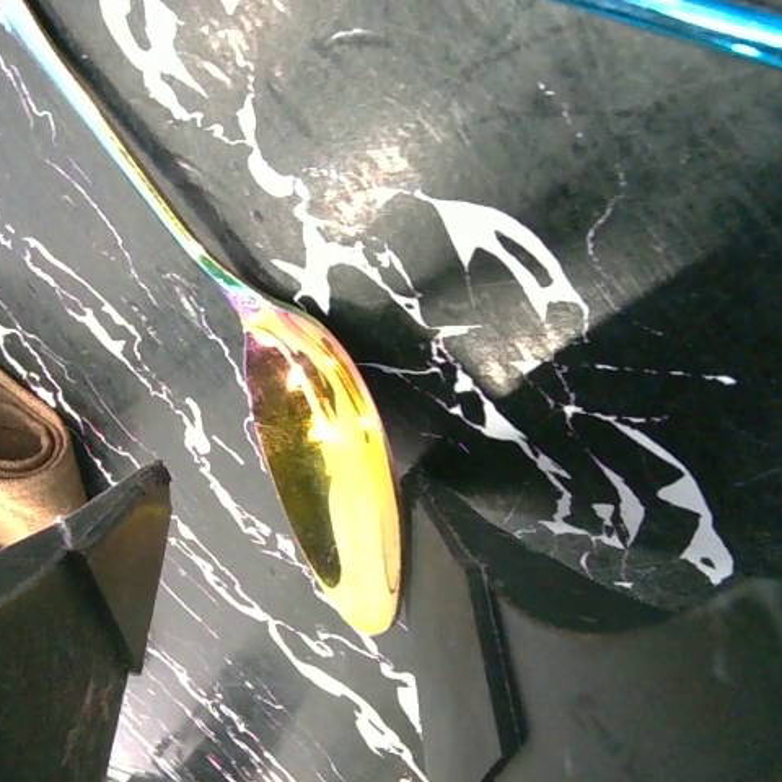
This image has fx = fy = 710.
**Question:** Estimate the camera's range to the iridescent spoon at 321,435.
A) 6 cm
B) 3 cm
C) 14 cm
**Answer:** C) 14 cm

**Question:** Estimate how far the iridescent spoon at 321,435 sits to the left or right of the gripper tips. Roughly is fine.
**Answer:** Right by 1 cm

